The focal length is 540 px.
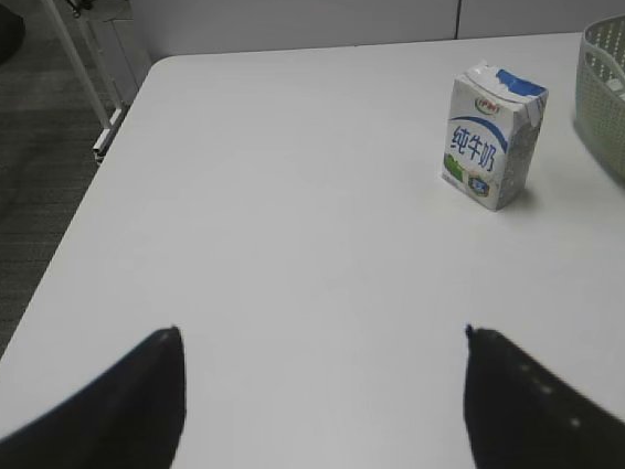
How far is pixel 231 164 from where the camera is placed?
0.538m

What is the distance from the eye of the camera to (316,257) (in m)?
0.444

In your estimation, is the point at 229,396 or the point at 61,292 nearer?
the point at 229,396

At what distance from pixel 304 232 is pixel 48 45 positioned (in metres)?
2.206

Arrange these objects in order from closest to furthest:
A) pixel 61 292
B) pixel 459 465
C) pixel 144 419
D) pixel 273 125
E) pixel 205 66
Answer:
1. pixel 144 419
2. pixel 459 465
3. pixel 61 292
4. pixel 273 125
5. pixel 205 66

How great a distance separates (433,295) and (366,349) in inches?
2.65

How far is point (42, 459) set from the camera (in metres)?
0.071

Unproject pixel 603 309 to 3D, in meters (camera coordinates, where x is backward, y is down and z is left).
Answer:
(-0.384, 0.052, -0.203)

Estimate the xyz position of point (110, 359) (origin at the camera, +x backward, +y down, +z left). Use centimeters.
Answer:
(-40.0, 9.1, 14.7)

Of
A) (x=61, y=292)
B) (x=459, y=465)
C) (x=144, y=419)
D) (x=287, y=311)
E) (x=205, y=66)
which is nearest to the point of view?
(x=144, y=419)

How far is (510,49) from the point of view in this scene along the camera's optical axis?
629mm

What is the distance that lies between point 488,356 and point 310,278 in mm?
328

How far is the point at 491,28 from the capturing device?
0.650m

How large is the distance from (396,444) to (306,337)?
0.097 m

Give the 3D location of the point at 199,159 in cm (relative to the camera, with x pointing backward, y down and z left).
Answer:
(-55.0, -7.6, 11.5)

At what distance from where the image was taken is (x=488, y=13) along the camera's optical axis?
63.8cm

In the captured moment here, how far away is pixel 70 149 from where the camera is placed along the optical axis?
171.9 centimetres

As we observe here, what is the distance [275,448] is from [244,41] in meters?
0.510

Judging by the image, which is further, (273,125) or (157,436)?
(273,125)

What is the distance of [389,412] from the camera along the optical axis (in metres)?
0.351

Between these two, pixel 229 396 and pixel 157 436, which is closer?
pixel 157 436

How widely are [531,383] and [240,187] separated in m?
0.441

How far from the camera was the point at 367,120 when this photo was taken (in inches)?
22.18
